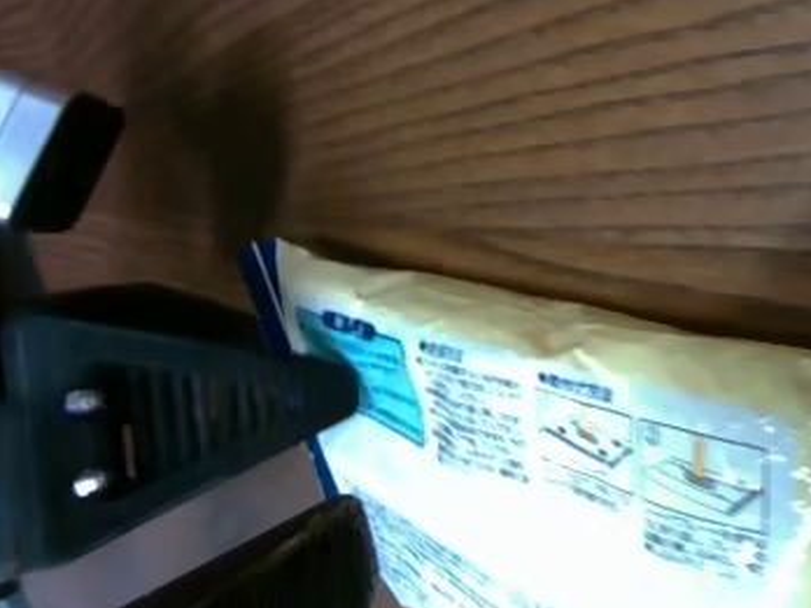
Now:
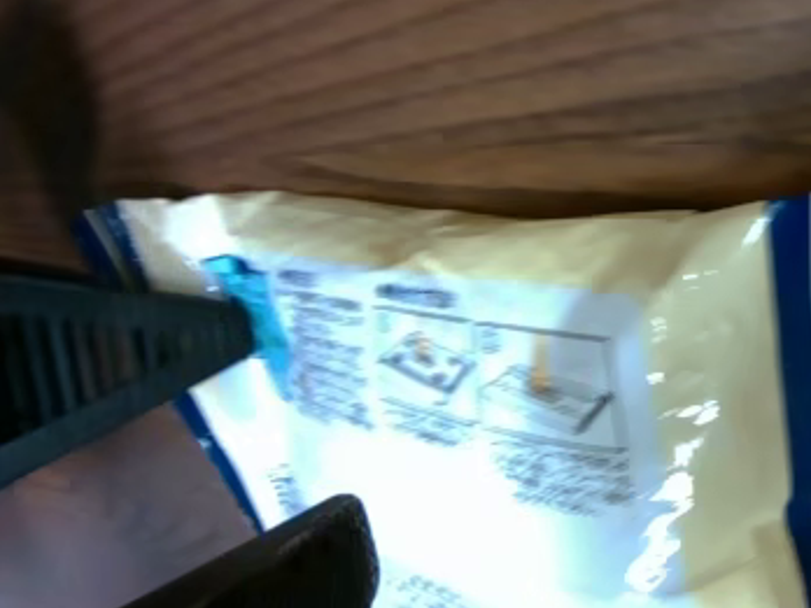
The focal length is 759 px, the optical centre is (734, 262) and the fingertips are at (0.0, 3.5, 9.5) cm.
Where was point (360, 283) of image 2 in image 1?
[516, 366]
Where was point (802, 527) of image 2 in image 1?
out of view
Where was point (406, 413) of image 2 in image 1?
[570, 474]
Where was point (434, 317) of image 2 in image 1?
[597, 408]
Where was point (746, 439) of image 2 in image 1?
out of view
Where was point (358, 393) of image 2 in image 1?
[514, 452]
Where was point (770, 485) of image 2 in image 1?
out of view
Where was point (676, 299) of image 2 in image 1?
out of view
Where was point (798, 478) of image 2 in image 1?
out of view
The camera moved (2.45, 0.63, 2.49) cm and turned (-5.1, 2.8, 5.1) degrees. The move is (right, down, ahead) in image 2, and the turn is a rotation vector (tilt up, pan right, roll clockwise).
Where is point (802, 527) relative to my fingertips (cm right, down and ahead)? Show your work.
Same point in image 1: out of view, so can't triangulate
Depth by eye ≈ 14.0 cm
Right of the camera = (x - centre x) · depth / focal length = (802 - 734) · 14.0 / 759 = 1.3 cm
Down from the camera = (y - centre y) · depth / focal length = (527 - 262) · 14.0 / 759 = 4.9 cm
From the fingertips = (right, down, depth) - fingertips = (1.3, 4.9, 14.0) - (0.0, 3.5, 9.5) = (1.3, 1.4, 4.5) cm
If I closed now, would that point be between the fingertips? no
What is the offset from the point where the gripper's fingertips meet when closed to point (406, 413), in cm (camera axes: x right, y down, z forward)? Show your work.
Same point in image 1: (570, 474)
Lens distortion: small
With the camera's turn undone = (570, 474) rotated by (5.1, -2.8, -5.1) degrees = (551, 420)
Shift in x = 551 - 406 = 145 px
Pixels from centre = 551 - 734 = -183 px
Depth = (focal length · move right - pixels from centre · move ahead) / shift = (759 · 2.45 - (-183) · 2.49) / 145 = (1859.55 - (-455.67)) / 145 = 2315.22 / 145 = 16.0 cm
Right of the camera = (x - centre x) · depth / focal length = (406 - 734) · 16.0 / 759 = -6.9 cm
Down from the camera = (y - centre y) · depth / focal length = (413 - 262) · 16.0 / 759 = 3.2 cm
From the fingertips = (right, down, depth) - fingertips = (-6.9, 3.2, 16.0) - (0.0, 3.5, 9.5) = (-6.9, -0.3, 6.5) cm
If I closed now, would that point be between the fingertips? no
